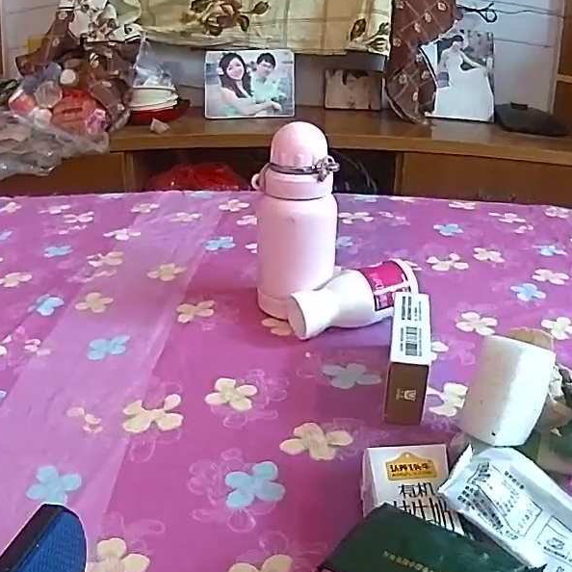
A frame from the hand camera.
Input: First claim: the dark green packet located at (407, 559) is nearer the camera than the pink bottle located at (295, 217). Second claim: the pink bottle located at (295, 217) is nearer the camera than the dark green packet located at (407, 559). Which is false, the first claim or the second claim?
Output: The second claim
Input: If the dark green packet located at (407, 559) is handed over to where the pink bottle located at (295, 217) sits, which way does it travel in the image, left or right?
Output: Left
Input: Which side edge of the image does the pink bottle located at (295, 217) fail to be nearer to than the dark green packet located at (407, 559), left or right?
Output: Right
Input: If the photo is cropped starting at the lower edge, would the pink bottle located at (295, 217) be removed before the dark green packet located at (407, 559)?
Output: No
Input: Which wording, farther from or closer to, turns 'the pink bottle located at (295, 217) is ___ the lens than the dark green packet located at (407, 559)' into a correct statement?
Output: Farther from
